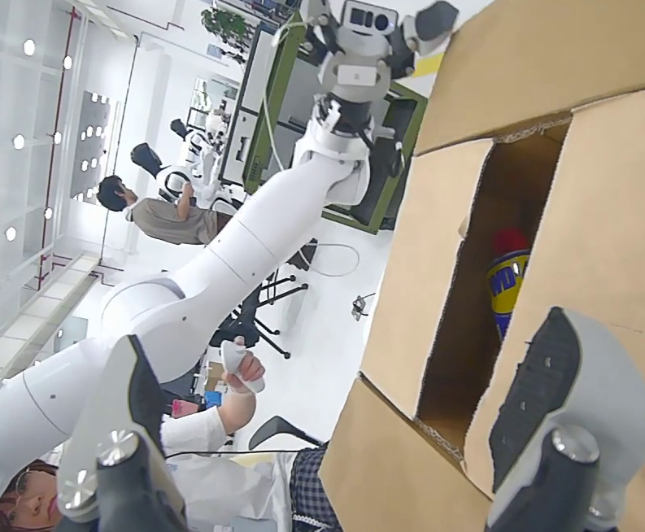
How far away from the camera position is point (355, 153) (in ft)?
1.610

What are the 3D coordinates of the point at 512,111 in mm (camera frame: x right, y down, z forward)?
(123, -101, 258)

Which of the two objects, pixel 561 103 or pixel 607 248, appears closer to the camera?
pixel 607 248

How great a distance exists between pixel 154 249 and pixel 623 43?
6.739 meters

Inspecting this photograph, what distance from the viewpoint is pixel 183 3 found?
6.232 meters

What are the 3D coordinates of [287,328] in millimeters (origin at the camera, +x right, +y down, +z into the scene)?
(-325, 522, 3206)

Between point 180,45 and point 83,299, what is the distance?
416.0cm

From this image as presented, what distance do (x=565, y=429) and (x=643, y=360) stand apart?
11.9cm

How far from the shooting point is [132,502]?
66mm

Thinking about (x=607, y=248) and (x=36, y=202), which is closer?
(x=607, y=248)

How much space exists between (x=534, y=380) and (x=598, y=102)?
0.595 ft

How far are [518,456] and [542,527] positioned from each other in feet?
0.065

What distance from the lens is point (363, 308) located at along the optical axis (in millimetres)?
2132

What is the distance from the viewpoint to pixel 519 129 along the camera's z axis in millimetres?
259

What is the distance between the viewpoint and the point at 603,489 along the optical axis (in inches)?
2.64

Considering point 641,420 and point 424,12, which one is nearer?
point 641,420

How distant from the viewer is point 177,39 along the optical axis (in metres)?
6.391

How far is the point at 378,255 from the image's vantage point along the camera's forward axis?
2170 mm

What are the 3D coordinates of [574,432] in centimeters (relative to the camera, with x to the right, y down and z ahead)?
(4.7, 3.1, 6.7)

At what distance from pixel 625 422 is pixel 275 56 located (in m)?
1.960

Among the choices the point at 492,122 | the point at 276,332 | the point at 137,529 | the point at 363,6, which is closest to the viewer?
the point at 137,529

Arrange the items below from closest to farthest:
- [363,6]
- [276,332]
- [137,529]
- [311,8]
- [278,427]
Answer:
[137,529] < [311,8] < [363,6] < [278,427] < [276,332]

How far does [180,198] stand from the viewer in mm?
2805
